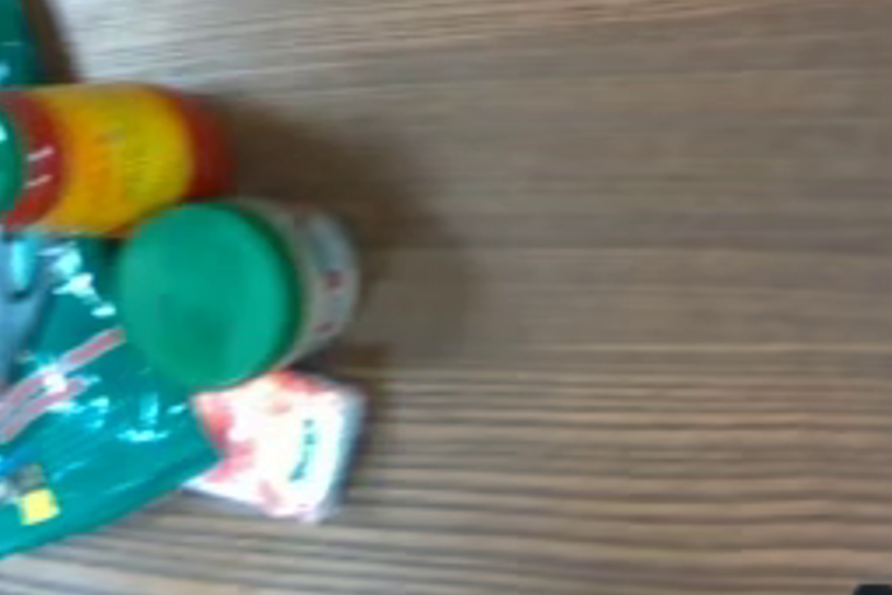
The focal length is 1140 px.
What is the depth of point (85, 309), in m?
0.465
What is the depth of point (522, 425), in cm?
43.6
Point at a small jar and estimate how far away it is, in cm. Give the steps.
Pixel: (236, 271)
Endpoints: (218, 205), (259, 372)
Size in pixels = √((259 − 218)² + (372 − 205)²) = 172 px
Physical size ≈ 5.8 cm
Depth = focal length × physical size / size in pixels = 1140 × 5.8 / 172 = 38.4 cm
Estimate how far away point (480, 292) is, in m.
0.440
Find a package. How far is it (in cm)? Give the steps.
Pixel: (281, 421)
Endpoints: (209, 432), (351, 455)
Size in pixels = √((351 − 209)² + (455 − 432)²) = 144 px
Physical size ≈ 5.8 cm
Depth = focal length × physical size / size in pixels = 1140 × 5.8 / 144 = 45.9 cm
